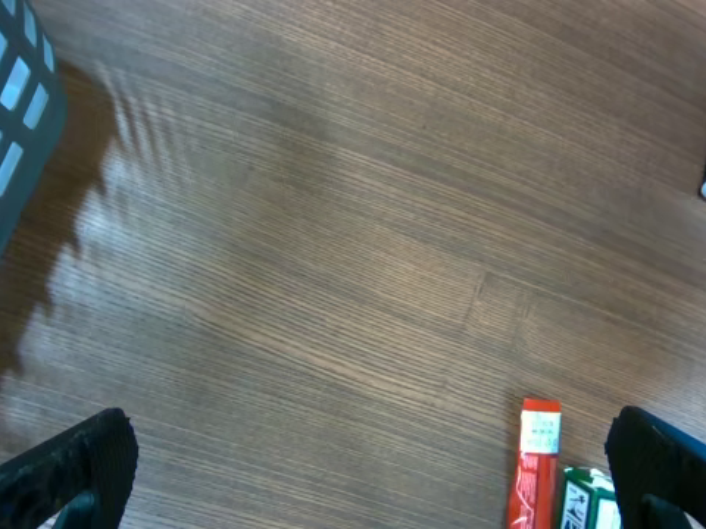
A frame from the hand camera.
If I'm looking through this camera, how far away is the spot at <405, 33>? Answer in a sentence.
Measured from the camera, the spot at <405, 33> is 32.9 cm away.

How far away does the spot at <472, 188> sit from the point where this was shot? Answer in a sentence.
The range from the camera to the spot at <472, 188> is 32.1 cm.

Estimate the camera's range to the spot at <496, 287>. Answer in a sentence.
Measured from the camera, the spot at <496, 287> is 31.4 cm away.

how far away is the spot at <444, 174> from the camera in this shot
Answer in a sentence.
In this image, the depth of the spot at <444, 174> is roughly 31.9 cm.

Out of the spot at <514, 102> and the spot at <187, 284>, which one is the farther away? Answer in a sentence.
When the spot at <514, 102> and the spot at <187, 284> are compared by camera distance, the farther is the spot at <514, 102>.

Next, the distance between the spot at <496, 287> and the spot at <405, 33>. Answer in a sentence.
A straight line from the spot at <496, 287> to the spot at <405, 33> would be 18.6 cm long.

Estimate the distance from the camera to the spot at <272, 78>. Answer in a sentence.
The spot at <272, 78> appears at a camera distance of 31.2 cm.

